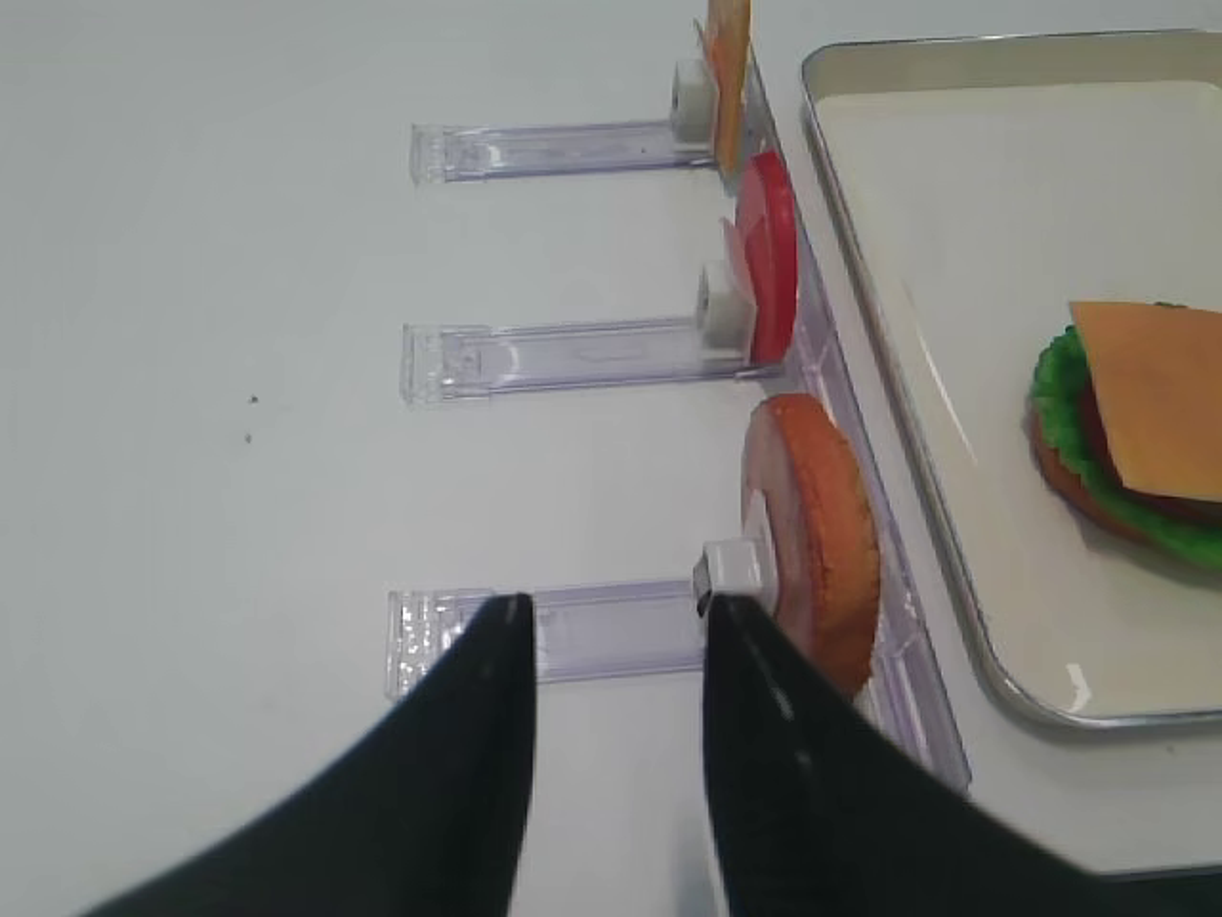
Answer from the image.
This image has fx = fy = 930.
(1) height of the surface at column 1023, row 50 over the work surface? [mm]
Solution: 15 mm
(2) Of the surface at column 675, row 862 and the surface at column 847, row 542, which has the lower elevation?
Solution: The surface at column 675, row 862
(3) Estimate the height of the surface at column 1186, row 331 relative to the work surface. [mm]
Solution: 45 mm
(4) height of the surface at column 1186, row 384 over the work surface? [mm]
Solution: 45 mm
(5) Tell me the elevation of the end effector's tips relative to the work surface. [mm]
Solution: 196 mm
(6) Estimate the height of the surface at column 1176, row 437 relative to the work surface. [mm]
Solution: 46 mm
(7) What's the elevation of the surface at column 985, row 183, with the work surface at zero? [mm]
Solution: 0 mm
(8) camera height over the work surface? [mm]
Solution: 310 mm
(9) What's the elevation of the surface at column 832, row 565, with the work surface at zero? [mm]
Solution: 88 mm
